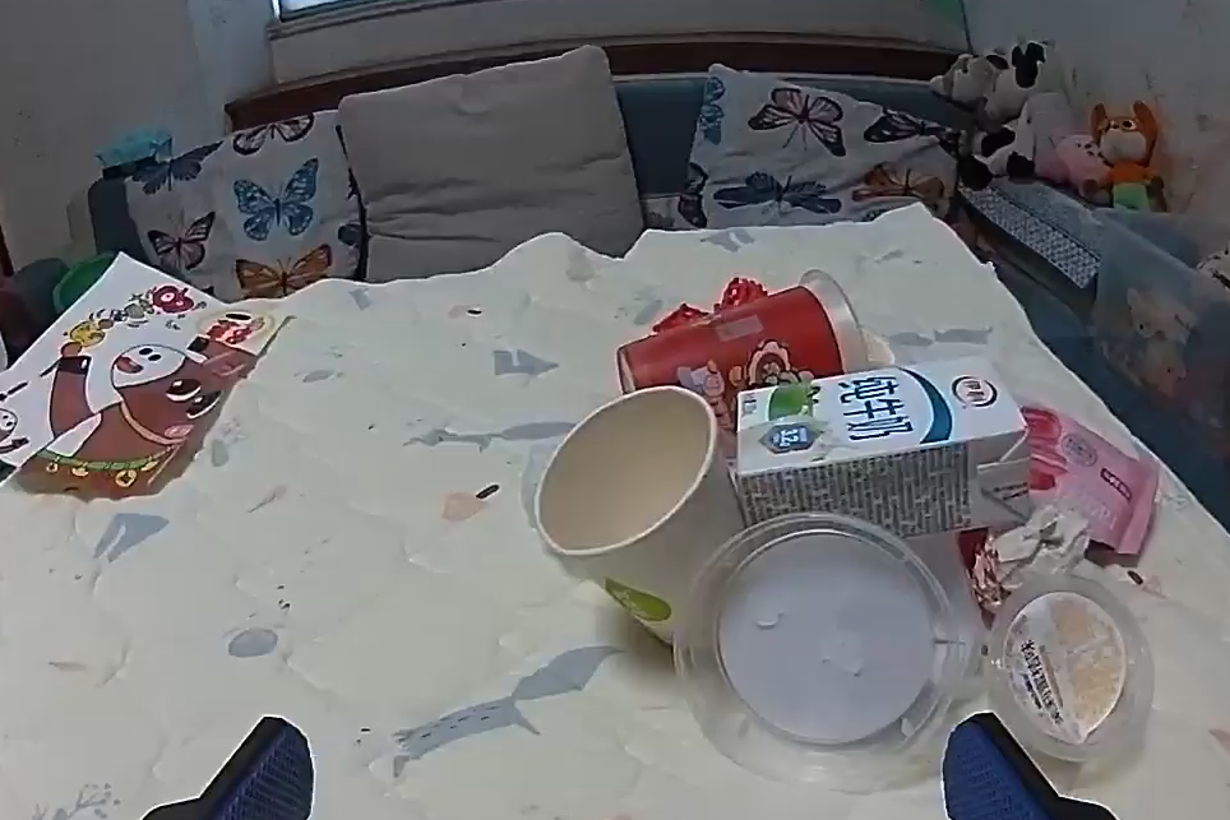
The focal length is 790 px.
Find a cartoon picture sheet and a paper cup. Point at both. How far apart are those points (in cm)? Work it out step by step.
Cartoon picture sheet: pixel (116, 392), depth ~ 49.1 cm
Paper cup: pixel (606, 501), depth ~ 28.9 cm
Difference across the image ~ 37.7 cm
Depth difference = 49.1 - 28.9 = 20.2 cm
Distance = sqrt(difference across the image**2 + depth difference**2) = sqrt(37.7**2 + 20.2**2) = 42.8 cm
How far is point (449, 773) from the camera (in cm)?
26.6
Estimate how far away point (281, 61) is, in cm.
202.8
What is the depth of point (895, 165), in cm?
151.6
